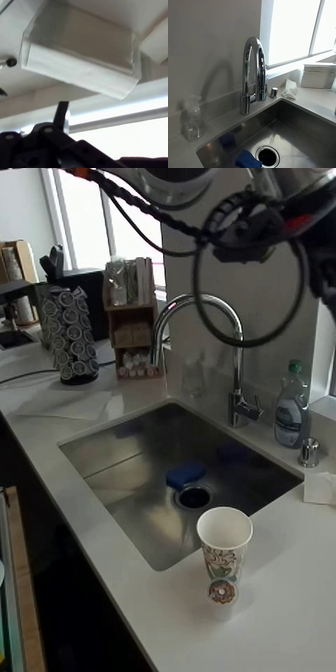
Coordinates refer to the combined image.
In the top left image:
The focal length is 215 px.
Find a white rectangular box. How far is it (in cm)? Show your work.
Position in the image: (84, 36)
Edge pixels: (26, 28), (141, 65)
Size in the image = √((141 - 26)² + (65 - 28)²) = 121 px
Actual size ≈ 26.0 cm
Distance from the camera = focal length × actual size / size in the image = 215 × 26.0 / 121 = 46.2 cm
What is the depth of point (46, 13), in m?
0.49
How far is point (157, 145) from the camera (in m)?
0.58
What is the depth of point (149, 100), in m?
0.64
